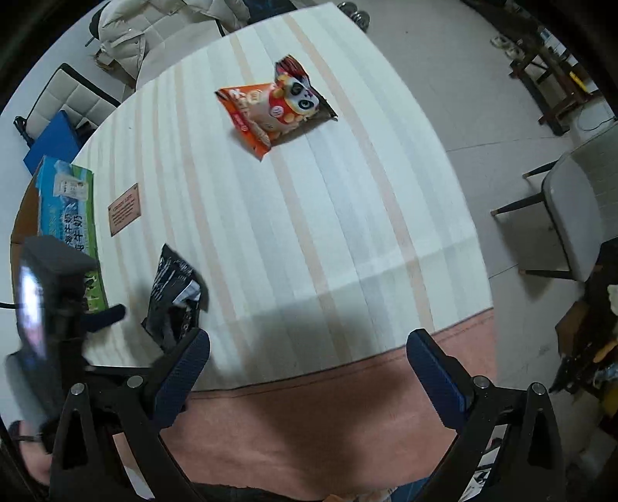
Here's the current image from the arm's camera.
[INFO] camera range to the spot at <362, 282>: 18.3 centimetres
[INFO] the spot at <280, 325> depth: 19.4 centimetres
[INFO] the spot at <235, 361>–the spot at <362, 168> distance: 20.6 centimetres
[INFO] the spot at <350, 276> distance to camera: 18.4 centimetres
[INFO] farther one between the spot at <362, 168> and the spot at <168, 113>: The spot at <168, 113>
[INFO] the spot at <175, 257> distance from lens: 19.7 centimetres
